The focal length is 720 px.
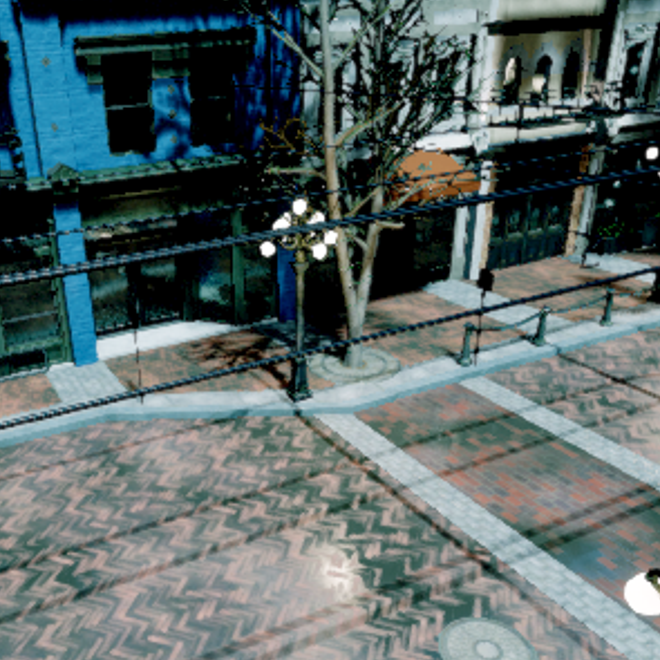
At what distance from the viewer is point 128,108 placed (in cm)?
1416

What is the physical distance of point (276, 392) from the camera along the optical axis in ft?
45.3

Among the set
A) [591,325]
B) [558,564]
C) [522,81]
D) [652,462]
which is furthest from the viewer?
[522,81]

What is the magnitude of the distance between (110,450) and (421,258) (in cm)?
1061

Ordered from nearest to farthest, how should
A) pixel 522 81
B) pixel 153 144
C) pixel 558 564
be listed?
pixel 558 564, pixel 153 144, pixel 522 81

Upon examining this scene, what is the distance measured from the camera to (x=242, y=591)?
8845 mm

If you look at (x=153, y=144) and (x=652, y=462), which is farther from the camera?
(x=153, y=144)

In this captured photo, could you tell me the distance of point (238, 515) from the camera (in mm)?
10331

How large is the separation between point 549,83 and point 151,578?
16.7 meters

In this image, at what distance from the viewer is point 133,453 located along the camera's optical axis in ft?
38.8

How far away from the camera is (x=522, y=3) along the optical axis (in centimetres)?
1900

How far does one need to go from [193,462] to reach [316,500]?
2.25m

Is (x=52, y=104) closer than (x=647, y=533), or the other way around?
(x=647, y=533)

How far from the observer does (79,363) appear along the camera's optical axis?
14708 mm

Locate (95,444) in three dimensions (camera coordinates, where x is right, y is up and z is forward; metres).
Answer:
(-4.20, -2.05, 12.04)

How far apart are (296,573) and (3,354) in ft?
26.9

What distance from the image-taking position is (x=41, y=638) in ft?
25.7

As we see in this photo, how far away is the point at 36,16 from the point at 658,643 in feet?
43.4

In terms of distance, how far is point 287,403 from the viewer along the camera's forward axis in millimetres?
13371

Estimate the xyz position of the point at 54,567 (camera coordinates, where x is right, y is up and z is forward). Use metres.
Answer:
(-3.75, -3.24, 9.02)

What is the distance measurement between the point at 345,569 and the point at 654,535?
4.23m

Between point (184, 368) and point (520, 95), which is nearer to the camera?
point (184, 368)

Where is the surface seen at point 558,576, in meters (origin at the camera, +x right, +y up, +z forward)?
(2.78, -3.16, 9.53)
